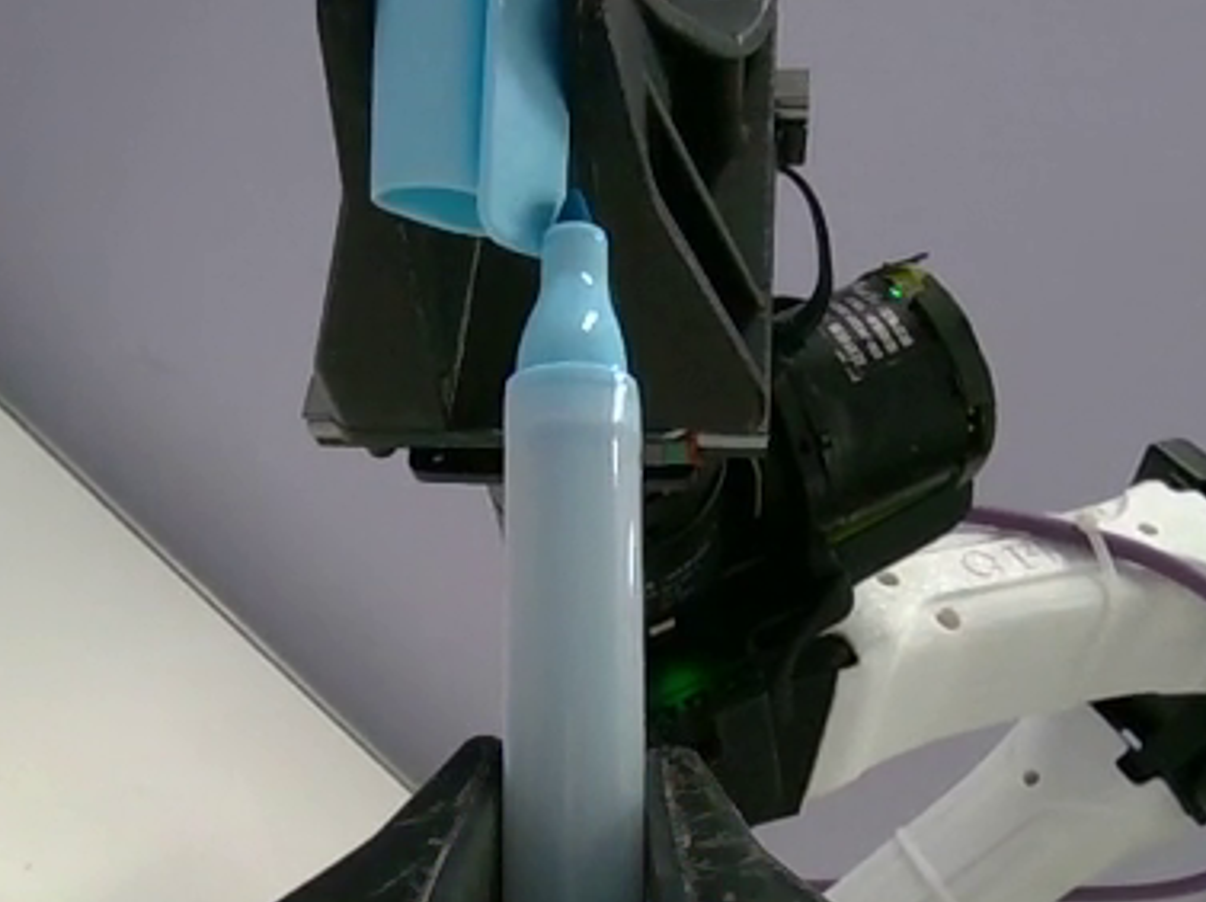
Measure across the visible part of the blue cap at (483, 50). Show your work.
Physical size ≈ 2.0 cm
Endpoints: (376, 49), (558, 51)
Size in pixels = √((558 - 376)² + (51 - 49)²) = 182 px
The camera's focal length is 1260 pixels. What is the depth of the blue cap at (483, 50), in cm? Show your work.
Depth = focal length · physical size / size in pixels = 1260 · 2.0 / 182 = 13.8 cm
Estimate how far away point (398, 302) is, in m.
0.178
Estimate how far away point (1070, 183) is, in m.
0.701
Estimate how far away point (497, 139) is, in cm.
13.2
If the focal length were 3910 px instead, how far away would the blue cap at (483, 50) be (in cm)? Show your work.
Depth = focal length · physical size / size in pixels = 3910 · 2.0 / 182 = 43.0 cm
